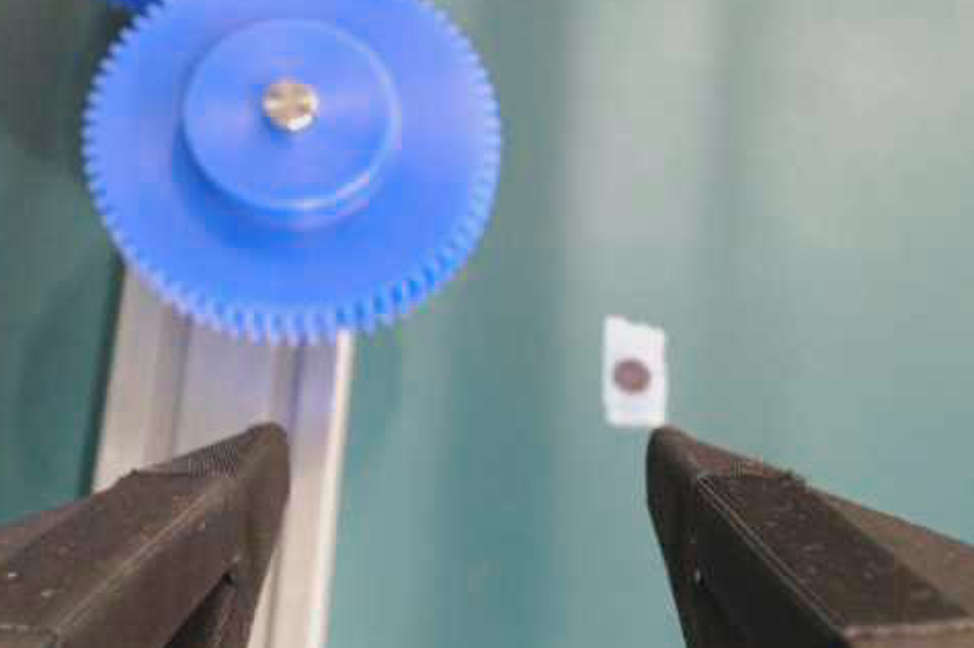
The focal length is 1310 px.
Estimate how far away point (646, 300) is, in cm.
38.0
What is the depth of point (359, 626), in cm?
34.4
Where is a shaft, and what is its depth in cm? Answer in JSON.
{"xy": [290, 105], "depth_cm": 30.4}
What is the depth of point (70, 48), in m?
0.395
